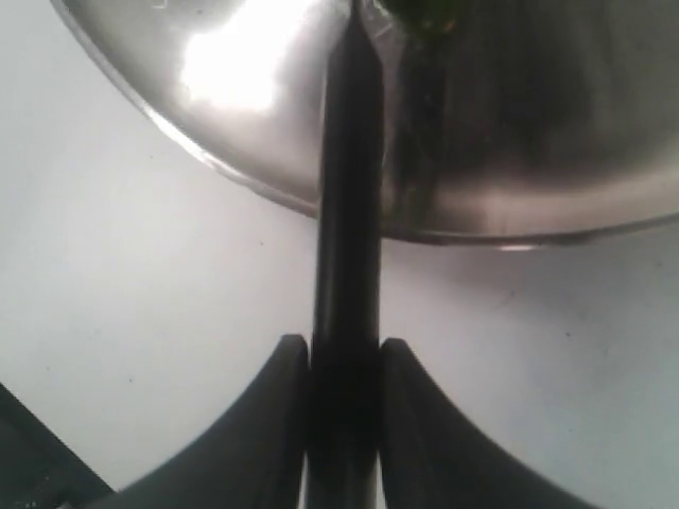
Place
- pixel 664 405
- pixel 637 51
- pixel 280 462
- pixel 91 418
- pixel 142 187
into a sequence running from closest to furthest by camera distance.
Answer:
pixel 280 462
pixel 637 51
pixel 664 405
pixel 142 187
pixel 91 418

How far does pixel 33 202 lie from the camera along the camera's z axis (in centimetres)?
18.0

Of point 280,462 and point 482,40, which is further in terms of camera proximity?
point 482,40

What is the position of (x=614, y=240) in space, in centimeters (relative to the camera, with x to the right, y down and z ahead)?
(6.5, 0.2, 12.5)

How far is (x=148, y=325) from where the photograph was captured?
0.595ft

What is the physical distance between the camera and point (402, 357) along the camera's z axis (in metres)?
0.094

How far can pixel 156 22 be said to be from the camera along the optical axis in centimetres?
13.3

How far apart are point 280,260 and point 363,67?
66mm

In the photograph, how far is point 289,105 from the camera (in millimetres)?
132

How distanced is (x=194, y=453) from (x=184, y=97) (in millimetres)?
93

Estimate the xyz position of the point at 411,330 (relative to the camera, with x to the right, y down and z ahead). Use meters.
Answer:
(0.021, 0.028, 0.150)

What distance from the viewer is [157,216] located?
0.166 metres

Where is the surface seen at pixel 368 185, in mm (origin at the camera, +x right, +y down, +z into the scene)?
(6, -10, 107)

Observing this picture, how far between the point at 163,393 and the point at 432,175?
0.128m

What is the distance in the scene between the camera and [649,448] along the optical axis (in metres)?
0.139

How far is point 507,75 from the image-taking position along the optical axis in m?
0.118

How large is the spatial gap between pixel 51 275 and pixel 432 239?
139 millimetres

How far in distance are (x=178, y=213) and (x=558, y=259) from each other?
110 mm

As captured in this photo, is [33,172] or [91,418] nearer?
[33,172]

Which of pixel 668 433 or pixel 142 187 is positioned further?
pixel 142 187

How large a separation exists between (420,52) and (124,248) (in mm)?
114

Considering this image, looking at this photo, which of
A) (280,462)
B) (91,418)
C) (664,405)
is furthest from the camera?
(91,418)

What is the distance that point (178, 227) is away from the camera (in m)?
0.164
